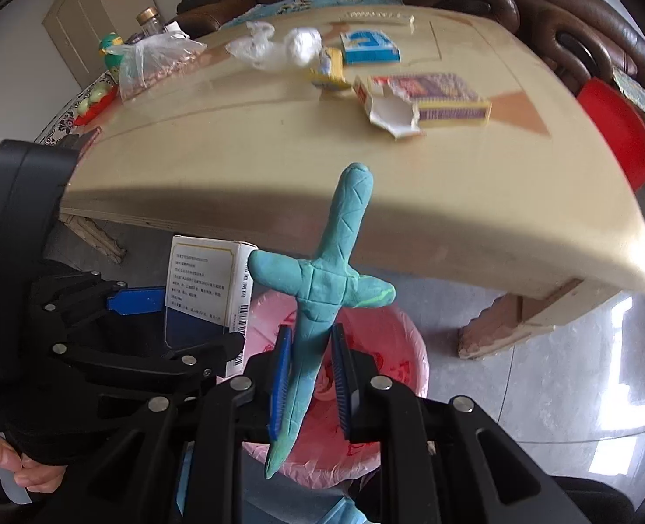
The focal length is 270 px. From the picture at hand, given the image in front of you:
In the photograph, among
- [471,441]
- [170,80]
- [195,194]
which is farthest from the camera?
[170,80]

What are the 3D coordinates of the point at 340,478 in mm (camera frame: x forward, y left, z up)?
(224, -23, -238)

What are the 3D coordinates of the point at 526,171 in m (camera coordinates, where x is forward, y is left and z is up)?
(0.144, -0.147, 0.065)

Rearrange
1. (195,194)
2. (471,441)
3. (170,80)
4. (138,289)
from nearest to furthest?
(471,441) → (138,289) → (195,194) → (170,80)

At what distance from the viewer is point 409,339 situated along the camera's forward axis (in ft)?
0.959

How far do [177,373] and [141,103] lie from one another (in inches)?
20.84

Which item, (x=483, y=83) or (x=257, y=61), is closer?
(x=483, y=83)

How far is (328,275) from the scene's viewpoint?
0.111 metres

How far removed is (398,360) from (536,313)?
18.6 cm

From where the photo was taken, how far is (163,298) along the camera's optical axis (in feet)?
0.547

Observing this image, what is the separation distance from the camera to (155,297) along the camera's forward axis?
0.162m

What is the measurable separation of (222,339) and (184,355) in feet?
0.091

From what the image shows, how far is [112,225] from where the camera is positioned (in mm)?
944

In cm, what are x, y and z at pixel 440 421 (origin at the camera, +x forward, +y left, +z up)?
(6.5, -3.6, -4.7)

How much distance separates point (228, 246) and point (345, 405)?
0.114 meters

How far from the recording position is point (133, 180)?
0.219 metres

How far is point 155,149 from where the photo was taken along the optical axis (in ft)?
0.782

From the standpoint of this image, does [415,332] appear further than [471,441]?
Yes

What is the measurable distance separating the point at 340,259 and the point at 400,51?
1.071 feet

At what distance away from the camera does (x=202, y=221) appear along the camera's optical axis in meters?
0.221

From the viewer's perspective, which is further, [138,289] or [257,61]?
[257,61]

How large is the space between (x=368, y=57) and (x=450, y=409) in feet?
1.042

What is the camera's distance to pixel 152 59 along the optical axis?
0.375 meters
